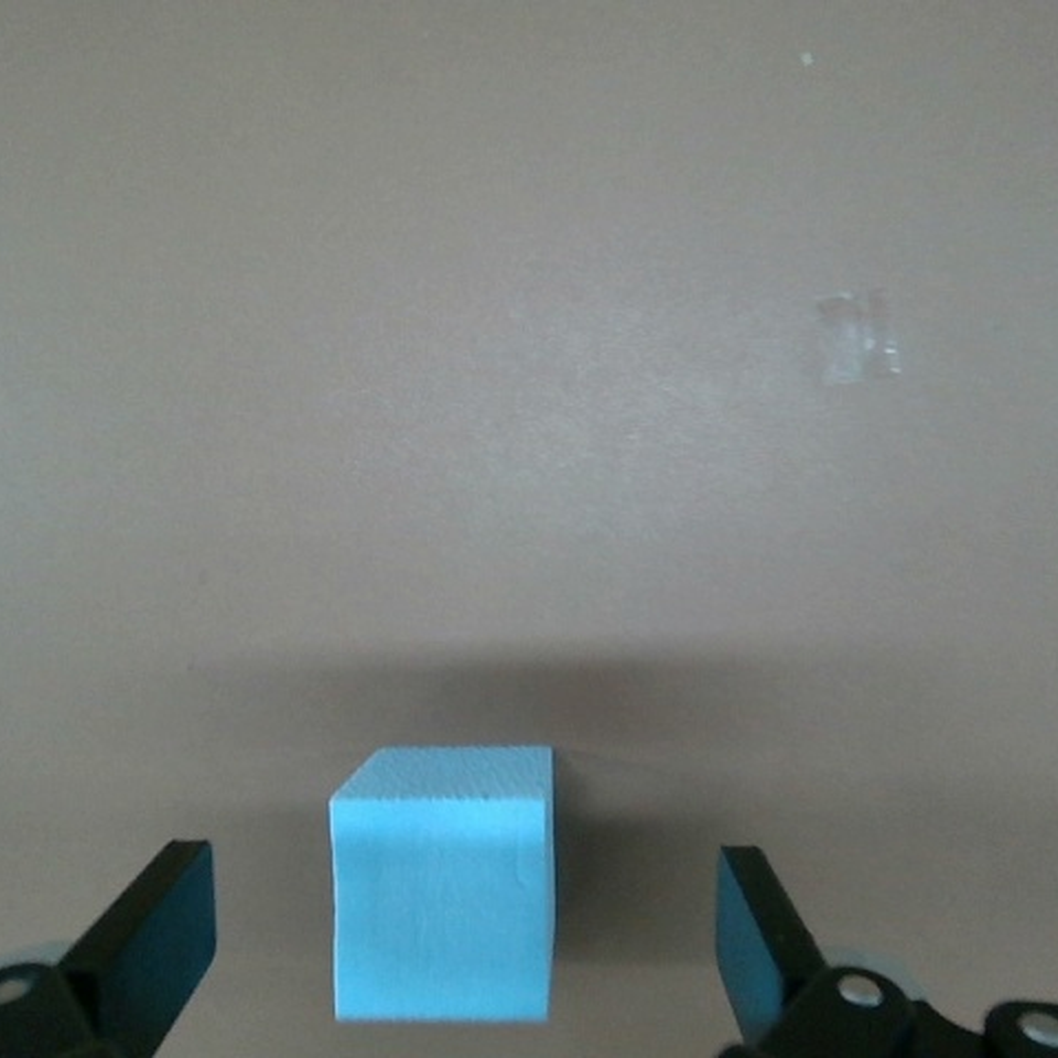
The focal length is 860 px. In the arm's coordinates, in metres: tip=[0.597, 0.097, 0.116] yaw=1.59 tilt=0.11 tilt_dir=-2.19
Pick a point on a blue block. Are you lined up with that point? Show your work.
Blue block: pixel (439, 827)
Going straight down, the gripper lands at: (495, 790)
Error right in the picture ≈ -0.013 m
Error up in the picture ≈ -0.008 m
Picture right, in the arm's axes = (cos(yaw), sin(yaw)) = (cos(1.59), sin(1.59)) = (-0.019, 1.000)
Picture up, in the arm's axes = (-sin(yaw), cos(yaw)) = (-1.000, -0.019)
Move = error right × picture right + error up × picture up = -0.013 × (-0.019, 1.000) + (-0.008) × (-1.000, -0.019) = (0.008, -0.013) m
Goal = tip + move = (0.597, 0.097) + (0.008, -0.013) = (0.605, 0.084) m
Distance to move = √(0.008² + (-0.013)²) = 0.015 m
Lined up (within 0.02 m)? 0.015 < 0.02, so yes
